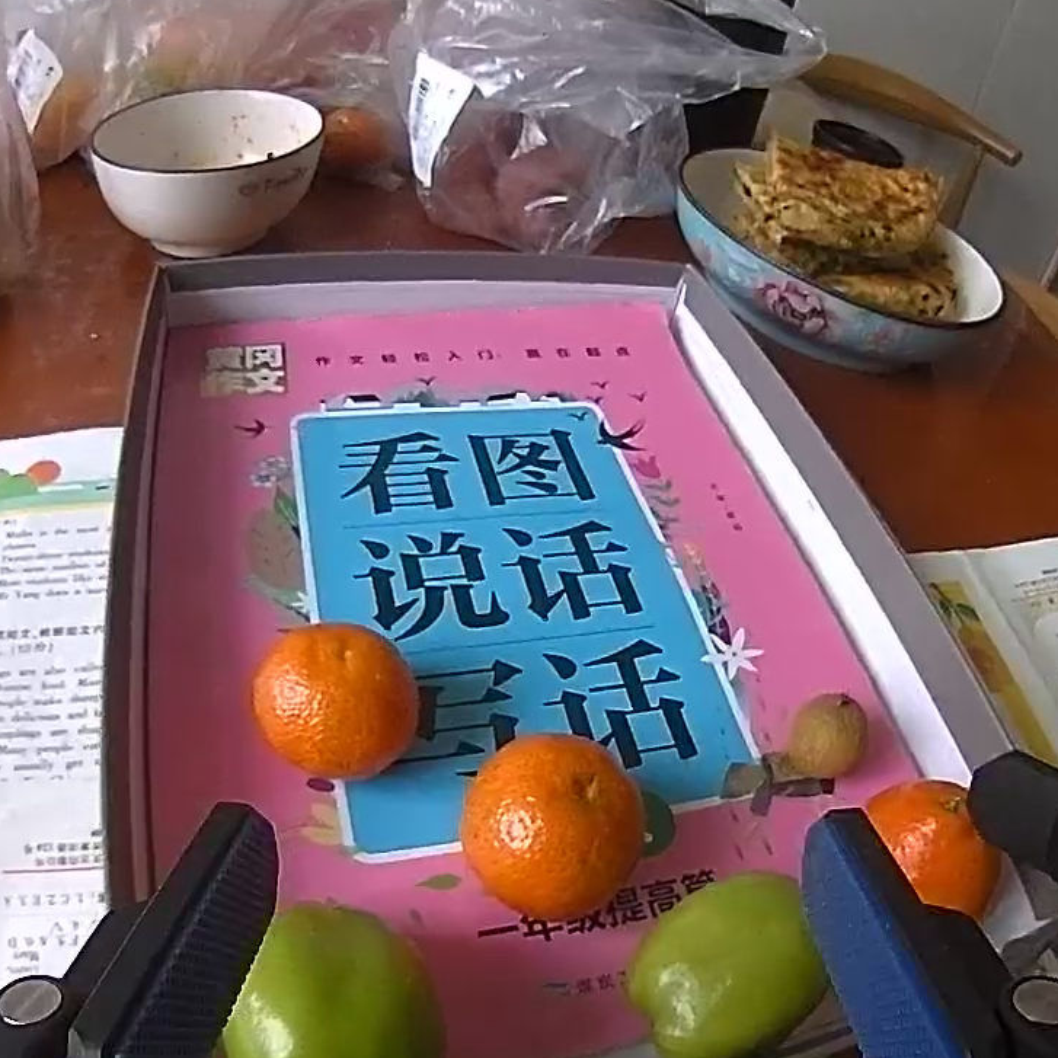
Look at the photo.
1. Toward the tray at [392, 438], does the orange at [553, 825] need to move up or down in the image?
Up
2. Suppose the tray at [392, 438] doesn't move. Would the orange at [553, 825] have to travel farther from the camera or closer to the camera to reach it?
Farther
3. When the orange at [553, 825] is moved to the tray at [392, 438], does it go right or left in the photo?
Left
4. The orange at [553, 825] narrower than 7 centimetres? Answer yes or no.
Yes
